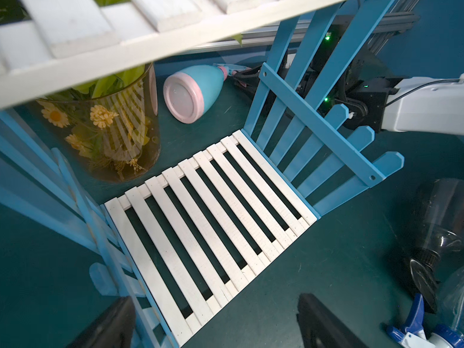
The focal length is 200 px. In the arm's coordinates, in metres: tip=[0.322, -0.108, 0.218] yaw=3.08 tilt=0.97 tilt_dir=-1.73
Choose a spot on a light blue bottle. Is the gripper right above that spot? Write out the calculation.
Light blue bottle: at (197, 93)
Where the gripper would land: (196, 290)
Gap right in the picture ≈ -0.017 m
Gap up in the picture ≈ 0.274 m
Picture right, in the arm's axes = (cos(yaw), sin(yaw)) = (cos(3.08), sin(3.08)) = (-0.998, 0.062)
Picture up, in the arm's axes = (-sin(yaw), cos(yaw)) = (-0.062, -0.998)
Move = gap right × picture right + gap up × picture up = -0.017 × (-0.998, 0.062) + 0.274 × (-0.062, -0.998) = (0.000, -0.275) m
Target = tip + move = (0.322, -0.108) + (0.000, -0.275) = (0.322, -0.383) m
Length of the move = √(0.000² + (-0.275)²) = 0.275 m
Lined up (within 0.02 m)? 0.275 ≥ 0.02, so no
